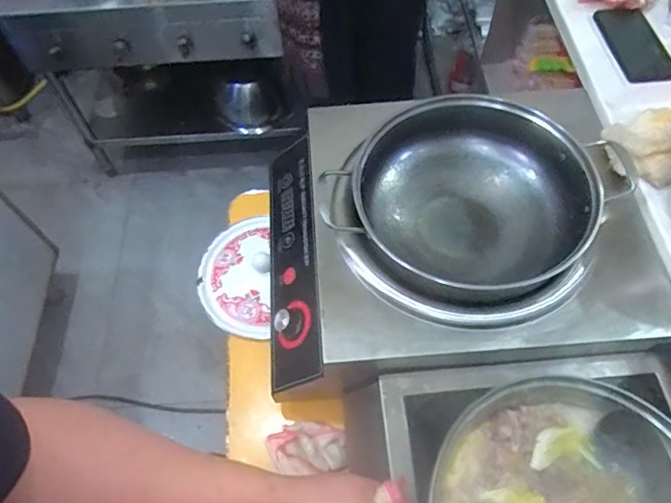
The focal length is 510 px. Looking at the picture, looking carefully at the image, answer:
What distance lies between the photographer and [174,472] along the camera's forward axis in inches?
15.39

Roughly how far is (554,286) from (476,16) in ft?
3.593

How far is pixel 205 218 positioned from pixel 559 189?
48.61 inches

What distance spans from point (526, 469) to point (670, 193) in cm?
39.1

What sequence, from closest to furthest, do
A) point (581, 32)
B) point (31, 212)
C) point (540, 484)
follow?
point (540, 484)
point (581, 32)
point (31, 212)

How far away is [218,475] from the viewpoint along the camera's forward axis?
15.84 inches

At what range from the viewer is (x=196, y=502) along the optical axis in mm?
393

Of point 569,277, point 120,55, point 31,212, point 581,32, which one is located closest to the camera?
point 569,277

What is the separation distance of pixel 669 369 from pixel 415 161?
0.416m

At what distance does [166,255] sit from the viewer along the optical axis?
1632 millimetres

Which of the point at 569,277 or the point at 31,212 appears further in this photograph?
the point at 31,212

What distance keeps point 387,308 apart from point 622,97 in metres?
0.489

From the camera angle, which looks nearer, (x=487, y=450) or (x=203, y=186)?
(x=487, y=450)

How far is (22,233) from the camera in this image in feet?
4.081

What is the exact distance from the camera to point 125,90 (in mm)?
1621

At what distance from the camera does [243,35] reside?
4.299 feet

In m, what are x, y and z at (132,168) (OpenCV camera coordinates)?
(-0.705, -0.289, 1.770)

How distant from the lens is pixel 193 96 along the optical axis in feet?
5.180

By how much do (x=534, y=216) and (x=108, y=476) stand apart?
23.19 inches

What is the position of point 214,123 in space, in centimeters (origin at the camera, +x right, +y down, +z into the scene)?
(-40.7, -42.9, 170.8)

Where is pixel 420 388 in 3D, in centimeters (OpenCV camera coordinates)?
(10.2, 16.3, 60.7)

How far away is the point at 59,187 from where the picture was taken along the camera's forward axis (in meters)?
1.779

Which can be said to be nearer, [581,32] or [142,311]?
[581,32]
